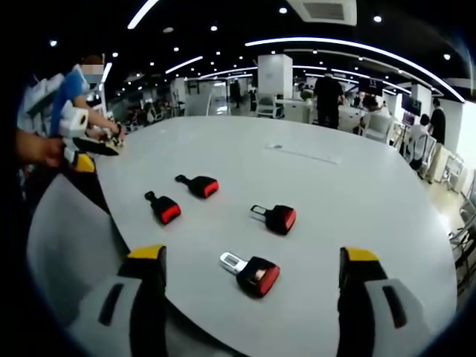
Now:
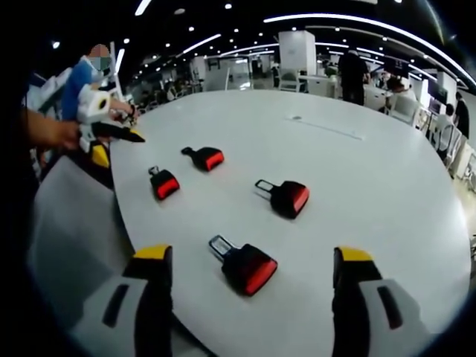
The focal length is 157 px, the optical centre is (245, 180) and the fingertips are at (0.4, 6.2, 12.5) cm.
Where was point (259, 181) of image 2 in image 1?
[254, 206]
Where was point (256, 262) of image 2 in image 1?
[264, 269]
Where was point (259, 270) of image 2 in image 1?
[268, 275]
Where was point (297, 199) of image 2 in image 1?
[288, 219]
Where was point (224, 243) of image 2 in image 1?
[233, 258]
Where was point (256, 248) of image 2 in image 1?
[262, 259]
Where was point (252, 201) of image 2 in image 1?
[248, 223]
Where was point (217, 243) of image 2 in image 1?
[227, 259]
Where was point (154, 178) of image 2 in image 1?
[154, 204]
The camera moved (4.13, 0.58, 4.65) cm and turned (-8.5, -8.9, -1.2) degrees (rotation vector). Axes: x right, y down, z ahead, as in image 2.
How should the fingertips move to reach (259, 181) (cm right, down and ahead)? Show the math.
Match in image 1: (254, 206)
Lens distortion: small
Corrected for the turn = (254, 206) rotated by (8.5, 8.9, 1.2) degrees = (278, 183)
Shift in x = 278 - 259 = 19 px
Pixels from centre = 278 - 245 = 33 px
Depth = (focal length × move right - pixels from centre × move ahead) / shift = (157 × 4.13 - 33 × 4.65) / 19 = (648.41 - 153.45) / 19 = 494.96 / 19 = 26.1 cm
Right of the camera = (x - centre x) × depth / focal length = (259 - 245) × 26.1 / 157 = 2.3 cm
Down from the camera = (y - centre y) × depth / focal length = (181 - 180) × 26.1 / 157 = 0.2 cm
Offset = (right, down, depth) - fingertips = (2.3, 0.2, 26.1) - (0.4, 6.2, 12.5) = (1.9, -6.0, 13.6) cm
Between the fingers? no
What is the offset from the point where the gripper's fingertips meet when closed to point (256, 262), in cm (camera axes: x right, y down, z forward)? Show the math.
Match in image 1: (264, 269)
Lens distortion: large, but it has little effect on this depth
Corrected for the turn = (264, 269) rotated by (8.5, 8.9, 1.2) degrees = (286, 243)
Shift in x = 286 - 256 = 30 px
Pixels from centre = 286 - 245 = 41 px
Depth = (focal length × move right - pixels from centre × move ahead) / shift = (157 × 4.13 - 41 × 4.65) / 30 = (648.41 - 190.65) / 30 = 457.76 / 30 = 15.3 cm
Right of the camera ≈ 1.2 cm
Down from the camera ≈ 8.9 cm
Offset = (right, down, depth) - fingertips = (1.2, 8.9, 15.3) - (0.4, 6.2, 12.5) = (0.8, 2.7, 2.8) cm
Between the fingers? no
